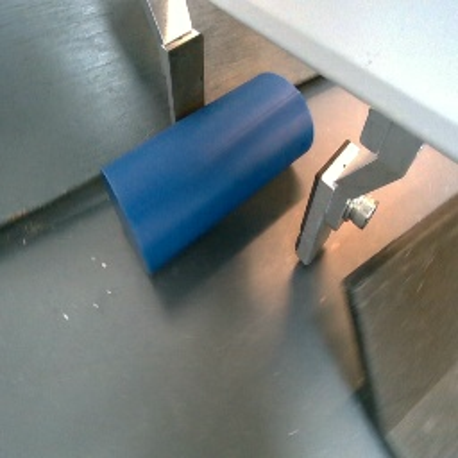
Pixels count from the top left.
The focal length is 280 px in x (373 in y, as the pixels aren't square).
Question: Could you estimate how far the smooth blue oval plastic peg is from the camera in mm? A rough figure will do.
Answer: 122 mm

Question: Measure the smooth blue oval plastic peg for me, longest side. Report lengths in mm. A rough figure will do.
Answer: 98 mm

